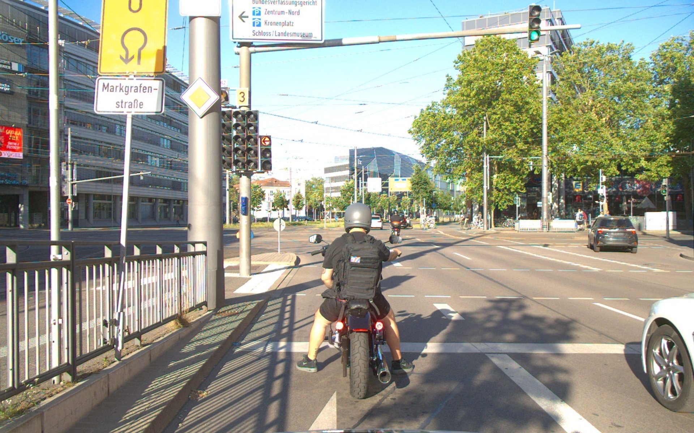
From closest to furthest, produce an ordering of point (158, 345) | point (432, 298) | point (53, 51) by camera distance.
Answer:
point (53, 51) → point (158, 345) → point (432, 298)

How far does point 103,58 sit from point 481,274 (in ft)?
39.0

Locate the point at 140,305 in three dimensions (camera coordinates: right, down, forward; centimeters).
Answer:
(-327, 136, 898)

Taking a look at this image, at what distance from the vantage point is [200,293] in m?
8.00

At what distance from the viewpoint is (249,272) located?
45.9 ft

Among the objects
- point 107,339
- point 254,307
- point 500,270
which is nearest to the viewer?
point 107,339

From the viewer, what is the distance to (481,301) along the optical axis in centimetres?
1046

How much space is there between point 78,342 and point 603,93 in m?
63.9

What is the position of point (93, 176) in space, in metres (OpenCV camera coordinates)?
(-33.85, -4.56, 76.20)

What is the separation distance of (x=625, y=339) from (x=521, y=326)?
1355mm

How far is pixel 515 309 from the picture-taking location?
9610mm

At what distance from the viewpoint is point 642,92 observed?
60505mm

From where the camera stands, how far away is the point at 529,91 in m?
61.8

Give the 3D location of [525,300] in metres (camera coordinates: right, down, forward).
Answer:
(3.17, 1.53, 10.73)

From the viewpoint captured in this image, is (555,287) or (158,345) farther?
(555,287)

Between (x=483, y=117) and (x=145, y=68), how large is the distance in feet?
198

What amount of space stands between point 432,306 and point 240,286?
425 cm

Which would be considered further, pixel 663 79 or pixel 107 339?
pixel 663 79

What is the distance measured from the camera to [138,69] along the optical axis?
5225 millimetres

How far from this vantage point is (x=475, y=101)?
2412 inches

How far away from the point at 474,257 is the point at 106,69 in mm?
17310

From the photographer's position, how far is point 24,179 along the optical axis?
67596 mm

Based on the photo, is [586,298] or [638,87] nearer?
[586,298]
